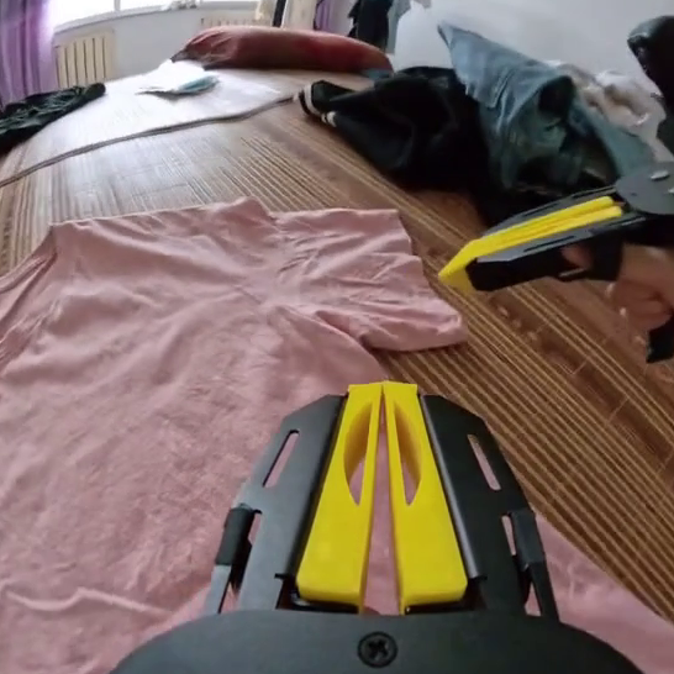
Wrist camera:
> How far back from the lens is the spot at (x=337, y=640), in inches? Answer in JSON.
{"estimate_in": 1.6}
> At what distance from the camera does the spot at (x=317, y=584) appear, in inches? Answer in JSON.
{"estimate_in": 2.3}
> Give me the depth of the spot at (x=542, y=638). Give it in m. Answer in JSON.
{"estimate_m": 0.036}
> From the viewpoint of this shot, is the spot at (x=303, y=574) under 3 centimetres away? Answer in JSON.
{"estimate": false}
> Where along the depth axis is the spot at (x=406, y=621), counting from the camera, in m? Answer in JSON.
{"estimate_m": 0.043}
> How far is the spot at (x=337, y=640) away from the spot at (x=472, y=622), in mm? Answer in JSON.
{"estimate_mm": 23}
